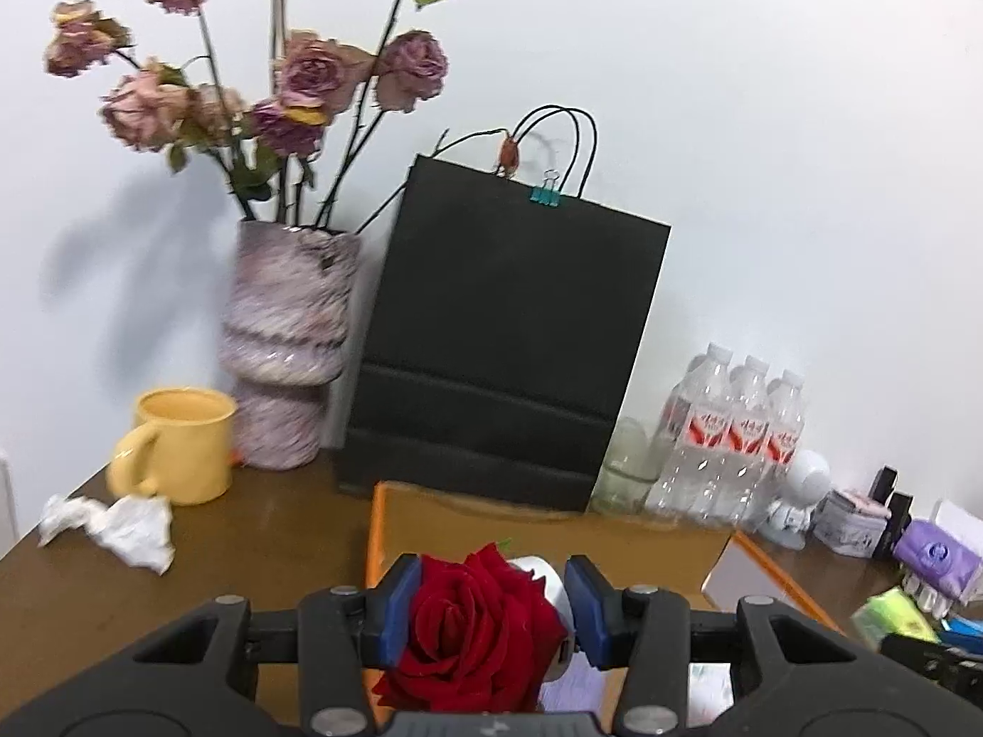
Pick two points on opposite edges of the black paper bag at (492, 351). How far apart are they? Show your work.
Actual span ≈ 24.9 cm
Edges: (372, 318), (625, 389)
Span in pixels = √((625 − 372)² + (389 − 318)²) = 263 px
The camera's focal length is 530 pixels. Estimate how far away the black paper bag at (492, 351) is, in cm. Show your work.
Depth = focal length × actual span ÷ span in pixels = 530 × 24.9 ÷ 263 = 50.2 cm
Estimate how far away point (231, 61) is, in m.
0.446
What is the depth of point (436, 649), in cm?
12.2
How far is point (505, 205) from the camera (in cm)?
45.7
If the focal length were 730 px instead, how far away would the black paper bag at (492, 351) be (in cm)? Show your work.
Depth = focal length × actual span ÷ span in pixels = 730 × 24.9 ÷ 263 = 69.1 cm
